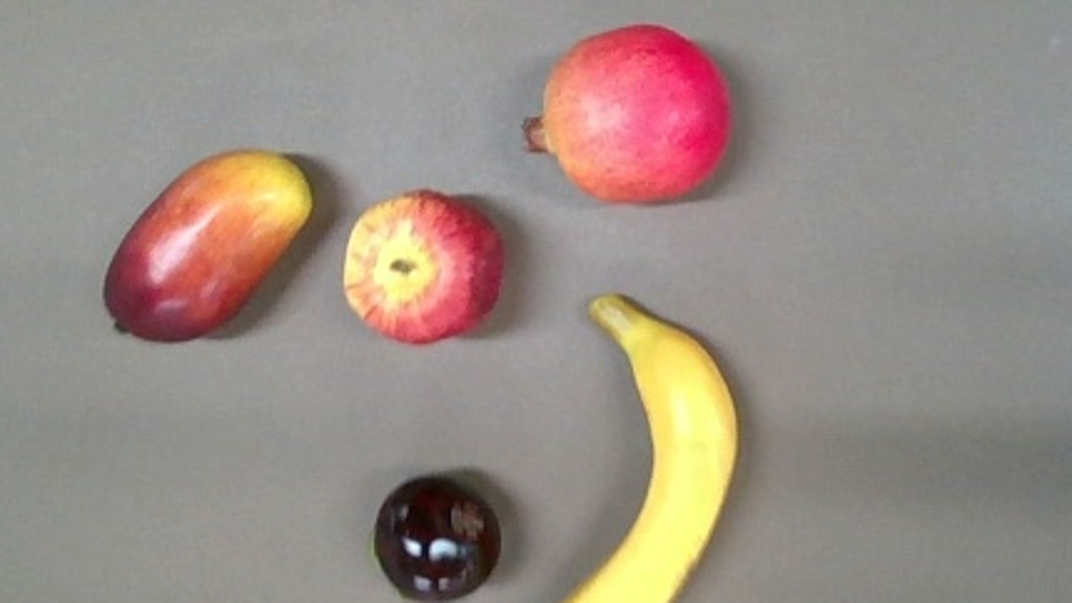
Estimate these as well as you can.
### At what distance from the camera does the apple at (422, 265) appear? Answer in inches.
16.1

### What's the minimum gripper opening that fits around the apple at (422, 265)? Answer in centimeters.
6.9

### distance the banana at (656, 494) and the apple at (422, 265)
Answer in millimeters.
145

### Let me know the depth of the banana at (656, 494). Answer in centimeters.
43.0

